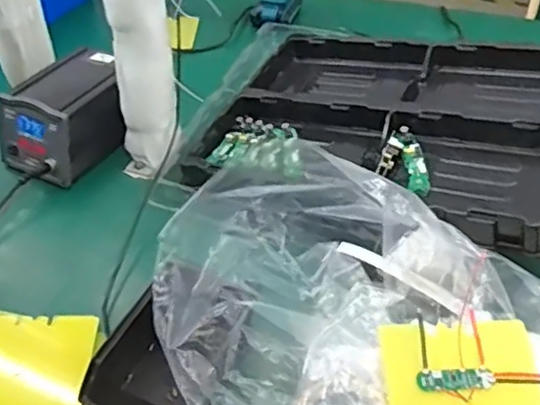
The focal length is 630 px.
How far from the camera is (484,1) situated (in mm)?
2626

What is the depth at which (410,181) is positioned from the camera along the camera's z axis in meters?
0.724

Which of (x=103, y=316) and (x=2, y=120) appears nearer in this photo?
(x=103, y=316)

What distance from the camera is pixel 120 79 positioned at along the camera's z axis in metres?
0.783

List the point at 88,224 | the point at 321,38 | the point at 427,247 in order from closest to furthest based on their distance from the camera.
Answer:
1. the point at 427,247
2. the point at 88,224
3. the point at 321,38

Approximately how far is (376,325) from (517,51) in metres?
0.448

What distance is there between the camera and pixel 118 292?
71.1 cm

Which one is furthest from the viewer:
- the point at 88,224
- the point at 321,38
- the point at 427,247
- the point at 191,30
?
the point at 191,30

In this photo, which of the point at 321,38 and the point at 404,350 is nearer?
the point at 404,350

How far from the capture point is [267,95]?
34.93 inches

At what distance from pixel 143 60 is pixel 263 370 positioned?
40.7 centimetres

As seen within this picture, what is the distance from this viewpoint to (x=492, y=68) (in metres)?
0.863

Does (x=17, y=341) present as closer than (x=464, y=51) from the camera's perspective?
Yes

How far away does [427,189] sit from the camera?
715 millimetres

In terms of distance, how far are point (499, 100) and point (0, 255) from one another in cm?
63.9

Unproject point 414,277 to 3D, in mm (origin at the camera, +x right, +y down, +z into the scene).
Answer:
(129, 67, 590)

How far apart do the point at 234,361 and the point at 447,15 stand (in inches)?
32.13

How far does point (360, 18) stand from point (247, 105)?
0.401 metres

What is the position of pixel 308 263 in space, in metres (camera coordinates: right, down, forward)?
(0.040, 0.066, 0.699)

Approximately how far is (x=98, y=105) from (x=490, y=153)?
48.9 centimetres

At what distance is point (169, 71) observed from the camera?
2.580 feet

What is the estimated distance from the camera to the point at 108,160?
2.834 ft

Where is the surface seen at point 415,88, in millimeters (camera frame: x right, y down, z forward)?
(187, -148, 831)
